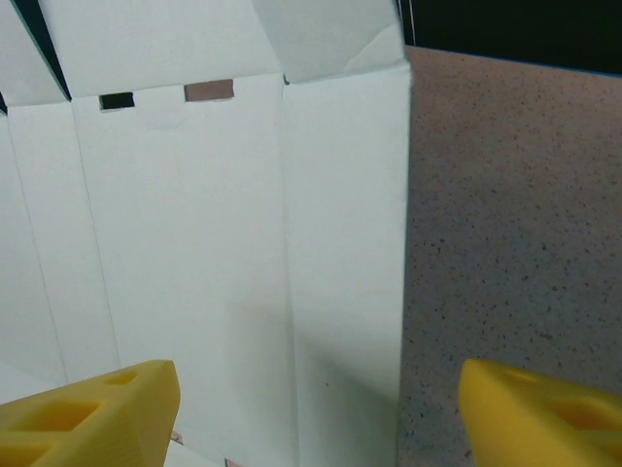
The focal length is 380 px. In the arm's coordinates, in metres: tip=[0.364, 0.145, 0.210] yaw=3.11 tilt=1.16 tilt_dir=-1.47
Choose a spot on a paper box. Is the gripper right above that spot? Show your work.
Paper box: pixel (224, 225)
Going straight down, the gripper lands at: (338, 400)
Error right in the image ~ -0.027 m
Error up in the image ~ 0.047 m
Image right, in the arm's axes = (cos(yaw), sin(yaw)) = (cos(3.11), sin(3.11)) = (-1.000, 0.032)
Image up, in the arm's axes = (-sin(yaw), cos(yaw)) = (-0.032, -1.000)
Move = error right * image right + error up * image up = -0.027 * (-1.000, 0.032) + 0.047 * (-0.032, -1.000) = (0.025, -0.048) m
Goal = tip + move = (0.364, 0.145) + (0.025, -0.048) = (0.389, 0.097) m
Distance to move = sqrt(0.025**2 + (-0.048)**2) = 0.054 m
Lined up (within 0.02 m)? 0.054 >= 0.02, so no
